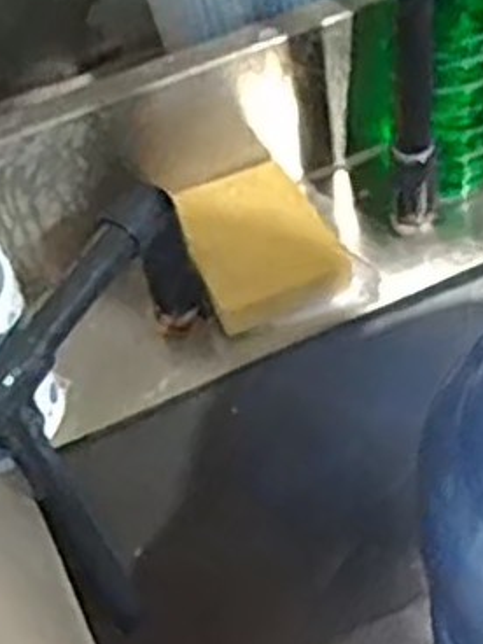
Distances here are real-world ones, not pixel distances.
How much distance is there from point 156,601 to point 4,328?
0.35 meters

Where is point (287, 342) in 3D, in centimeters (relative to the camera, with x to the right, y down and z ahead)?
(2.6, 1.1, 62.8)

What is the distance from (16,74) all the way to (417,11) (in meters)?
0.29

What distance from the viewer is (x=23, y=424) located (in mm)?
526

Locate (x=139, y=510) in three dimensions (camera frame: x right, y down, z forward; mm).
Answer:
(-62, 114, 690)

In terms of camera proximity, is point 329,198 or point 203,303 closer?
point 203,303

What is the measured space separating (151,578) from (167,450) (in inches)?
6.83

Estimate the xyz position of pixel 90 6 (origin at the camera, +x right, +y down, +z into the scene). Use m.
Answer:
(-0.092, -0.194, 0.741)

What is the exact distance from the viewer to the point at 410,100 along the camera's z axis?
0.61 metres

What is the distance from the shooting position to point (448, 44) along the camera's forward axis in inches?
24.65

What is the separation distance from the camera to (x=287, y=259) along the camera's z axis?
636 mm

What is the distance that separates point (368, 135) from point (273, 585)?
0.35 meters

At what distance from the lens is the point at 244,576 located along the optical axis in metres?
0.84

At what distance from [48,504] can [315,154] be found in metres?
0.28

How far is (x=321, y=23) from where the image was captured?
64.3 cm

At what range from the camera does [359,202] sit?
2.327 feet

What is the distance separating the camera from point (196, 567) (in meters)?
0.83

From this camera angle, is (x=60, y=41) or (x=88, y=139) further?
(x=60, y=41)

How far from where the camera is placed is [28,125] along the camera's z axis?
0.61 metres

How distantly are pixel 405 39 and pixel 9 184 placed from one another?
220mm
